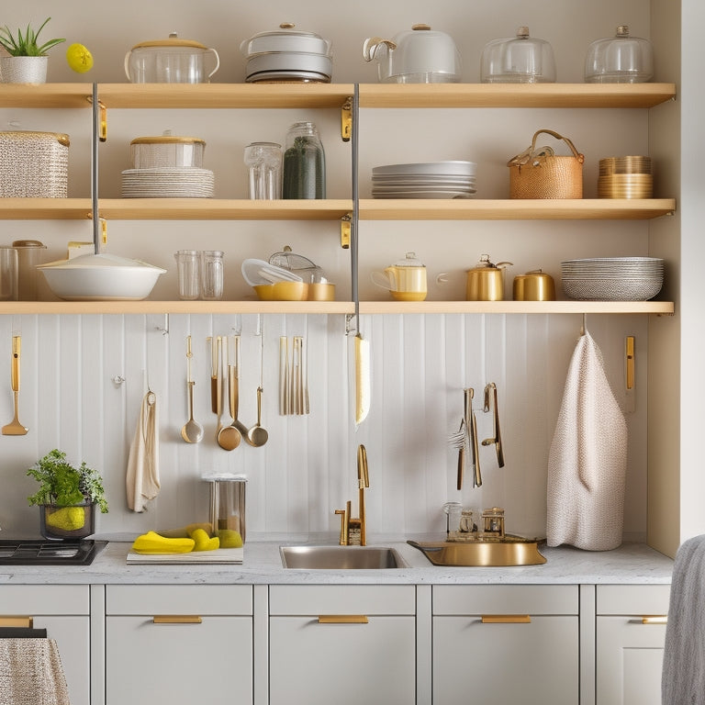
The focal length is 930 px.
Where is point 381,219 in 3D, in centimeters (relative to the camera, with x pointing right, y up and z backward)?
(9, 44, -305)

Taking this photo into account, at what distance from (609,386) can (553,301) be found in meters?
0.43

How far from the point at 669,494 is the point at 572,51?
1.47m

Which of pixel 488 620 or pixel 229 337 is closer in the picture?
pixel 488 620

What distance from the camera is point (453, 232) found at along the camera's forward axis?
10.1 ft

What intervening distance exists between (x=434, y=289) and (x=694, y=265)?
811mm

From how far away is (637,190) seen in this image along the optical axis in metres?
2.87

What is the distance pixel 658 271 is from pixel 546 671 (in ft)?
4.03

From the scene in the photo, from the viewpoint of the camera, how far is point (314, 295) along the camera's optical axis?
286 centimetres

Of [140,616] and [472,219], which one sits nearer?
[140,616]

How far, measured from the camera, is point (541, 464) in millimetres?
3092

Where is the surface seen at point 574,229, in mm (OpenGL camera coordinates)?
(738, 411, -3094)

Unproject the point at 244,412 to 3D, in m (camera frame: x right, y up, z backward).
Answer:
(-0.36, -0.20, -3.06)

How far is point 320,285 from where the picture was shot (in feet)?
9.38

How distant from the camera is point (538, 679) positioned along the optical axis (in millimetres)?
2604

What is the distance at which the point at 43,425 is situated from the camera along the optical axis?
119 inches

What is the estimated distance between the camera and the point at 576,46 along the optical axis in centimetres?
307

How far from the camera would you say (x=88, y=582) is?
101 inches

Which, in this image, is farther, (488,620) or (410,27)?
(410,27)

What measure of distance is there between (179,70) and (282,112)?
0.37 metres

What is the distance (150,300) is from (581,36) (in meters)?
1.66
